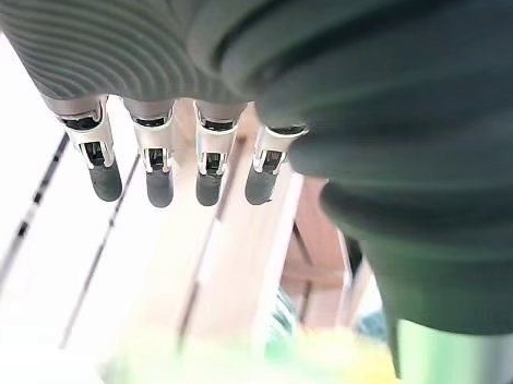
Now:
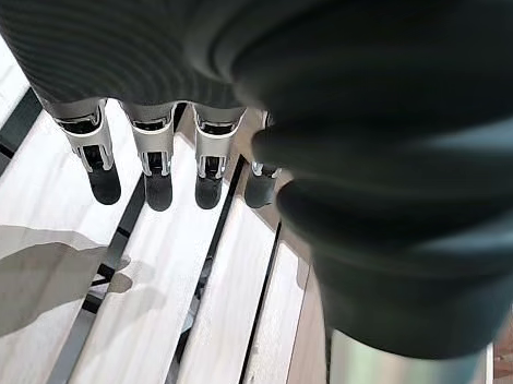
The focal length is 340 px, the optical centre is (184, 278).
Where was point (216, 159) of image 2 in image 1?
on the gripper
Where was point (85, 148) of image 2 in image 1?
on the gripper
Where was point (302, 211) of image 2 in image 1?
on the gripper
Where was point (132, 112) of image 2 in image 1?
on the gripper
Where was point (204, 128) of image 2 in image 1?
on the gripper
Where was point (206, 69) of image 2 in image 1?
on the gripper
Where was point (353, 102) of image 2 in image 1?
on the gripper
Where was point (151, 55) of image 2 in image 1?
on the gripper
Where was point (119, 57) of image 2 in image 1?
on the gripper
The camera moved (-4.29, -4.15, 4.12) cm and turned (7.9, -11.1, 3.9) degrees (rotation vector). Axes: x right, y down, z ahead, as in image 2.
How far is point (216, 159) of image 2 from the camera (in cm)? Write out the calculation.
In image 1: it moves with the camera, so can't triangulate
Depth by eye ≈ 15.6 cm
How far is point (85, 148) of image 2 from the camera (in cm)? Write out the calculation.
In image 1: it moves with the camera, so can't triangulate
Depth by eye ≈ 13.2 cm
